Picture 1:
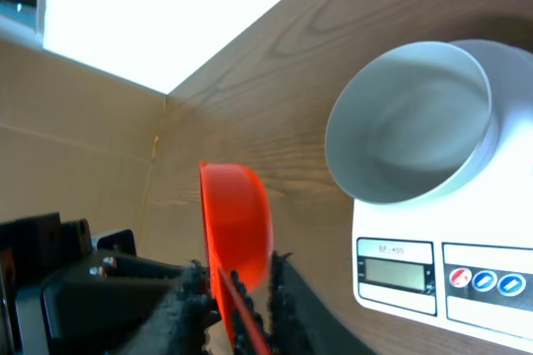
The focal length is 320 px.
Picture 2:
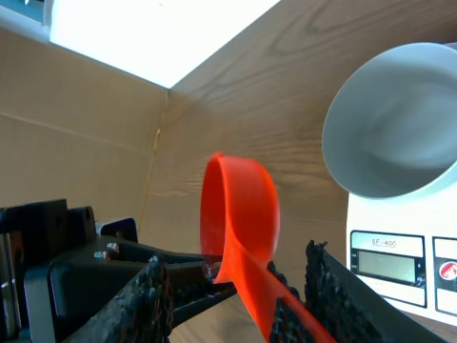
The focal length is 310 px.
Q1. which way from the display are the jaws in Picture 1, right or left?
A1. Left.

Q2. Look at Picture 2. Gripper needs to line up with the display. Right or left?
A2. Right.

